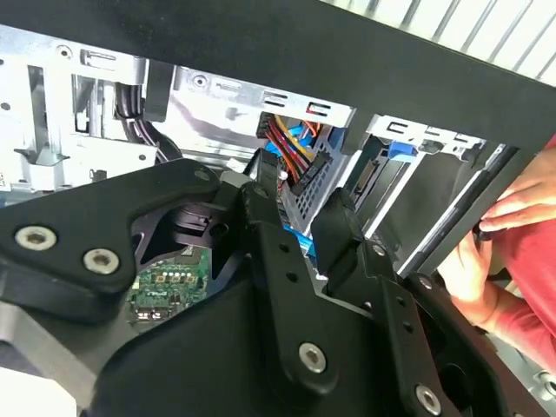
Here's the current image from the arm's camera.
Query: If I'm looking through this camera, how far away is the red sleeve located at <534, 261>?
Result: Around 25.4 inches.
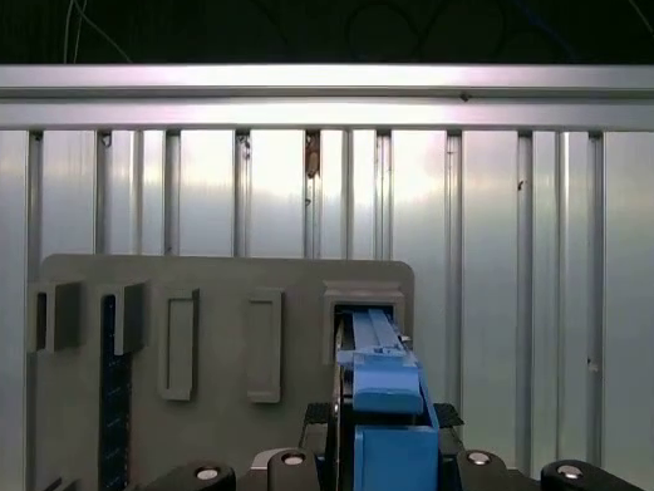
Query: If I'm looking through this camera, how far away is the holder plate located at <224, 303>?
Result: Around 10.9 inches.
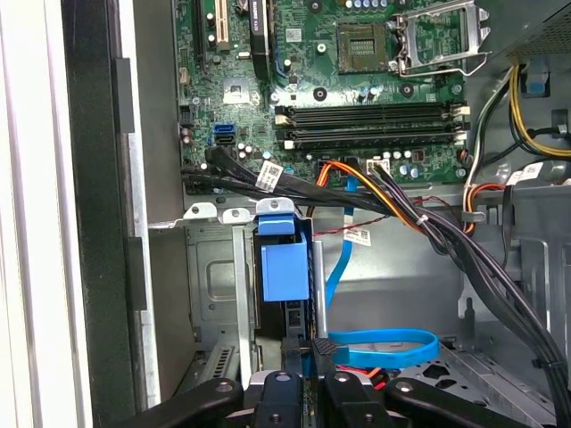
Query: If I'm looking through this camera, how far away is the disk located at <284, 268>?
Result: Around 6.5 inches.
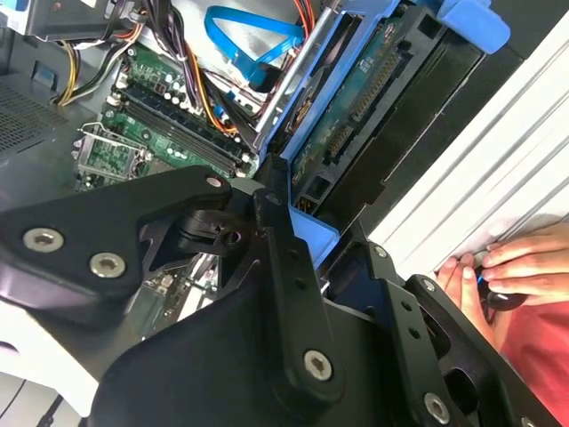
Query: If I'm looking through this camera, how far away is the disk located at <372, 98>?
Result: Around 4.6 inches.
